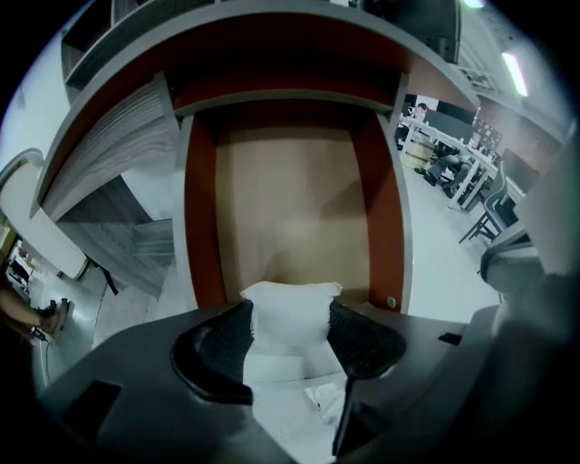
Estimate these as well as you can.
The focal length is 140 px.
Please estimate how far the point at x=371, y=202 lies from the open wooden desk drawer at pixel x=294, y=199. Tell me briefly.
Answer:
The distance is about 0.089 metres.
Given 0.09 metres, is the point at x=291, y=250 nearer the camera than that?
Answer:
nope
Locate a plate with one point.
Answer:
I can't find the plate in this picture.
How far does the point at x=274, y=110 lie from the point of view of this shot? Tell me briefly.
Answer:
The point at x=274, y=110 sits about 0.130 metres away.
